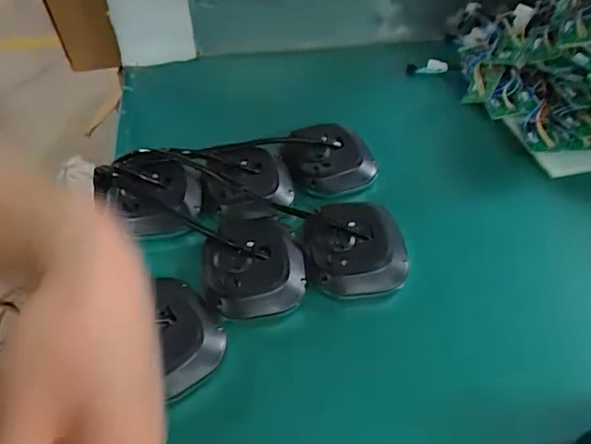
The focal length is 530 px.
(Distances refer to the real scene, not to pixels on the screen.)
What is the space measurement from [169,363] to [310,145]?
14.28 inches

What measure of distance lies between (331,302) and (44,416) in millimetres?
423

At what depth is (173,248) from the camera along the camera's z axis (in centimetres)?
65.2

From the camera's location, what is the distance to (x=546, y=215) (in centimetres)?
81.8

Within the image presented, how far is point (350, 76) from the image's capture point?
1070 millimetres

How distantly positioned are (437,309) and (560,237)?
0.732ft

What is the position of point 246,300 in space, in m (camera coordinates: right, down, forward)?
(-0.052, 0.084, 0.571)

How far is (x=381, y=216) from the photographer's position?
658 millimetres

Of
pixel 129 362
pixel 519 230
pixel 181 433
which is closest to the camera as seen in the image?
pixel 129 362

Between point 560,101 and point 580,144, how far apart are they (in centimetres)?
8.1

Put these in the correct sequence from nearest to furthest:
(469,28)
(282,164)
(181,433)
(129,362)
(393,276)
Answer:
(129,362) < (181,433) < (393,276) < (282,164) < (469,28)

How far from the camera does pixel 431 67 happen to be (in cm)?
94.2

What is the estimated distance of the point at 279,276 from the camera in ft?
1.928

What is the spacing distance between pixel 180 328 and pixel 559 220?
60.9cm

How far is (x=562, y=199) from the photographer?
2.649ft

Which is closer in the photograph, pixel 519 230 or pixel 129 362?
pixel 129 362

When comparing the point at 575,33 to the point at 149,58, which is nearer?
the point at 575,33

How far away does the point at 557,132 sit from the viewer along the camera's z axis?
0.789 m

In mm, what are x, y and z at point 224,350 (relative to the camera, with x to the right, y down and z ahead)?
(-74, 133, 550)

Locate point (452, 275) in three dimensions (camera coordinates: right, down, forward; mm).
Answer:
(246, 83, 836)

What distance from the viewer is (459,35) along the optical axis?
1028mm

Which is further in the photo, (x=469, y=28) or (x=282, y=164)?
(x=469, y=28)

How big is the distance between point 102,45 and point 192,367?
32.33 inches
